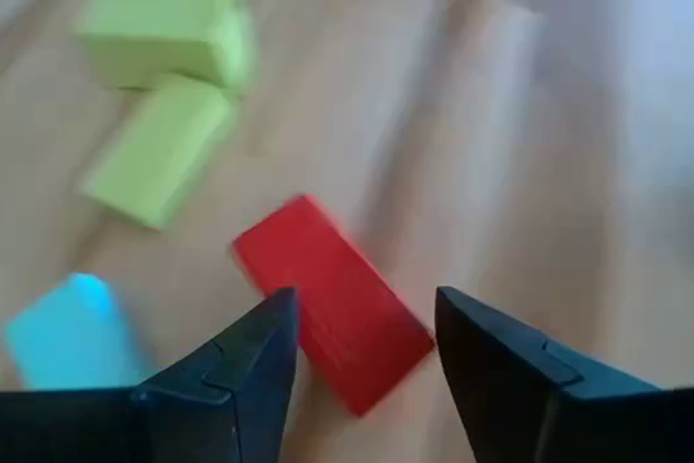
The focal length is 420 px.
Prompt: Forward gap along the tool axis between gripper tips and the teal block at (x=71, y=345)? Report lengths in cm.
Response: 0.9 cm more.

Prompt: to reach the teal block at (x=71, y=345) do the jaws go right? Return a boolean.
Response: false

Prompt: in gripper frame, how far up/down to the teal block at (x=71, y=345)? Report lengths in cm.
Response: You'd move 2.0 cm down.

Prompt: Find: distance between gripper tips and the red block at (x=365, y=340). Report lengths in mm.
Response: The gap is 10 mm.

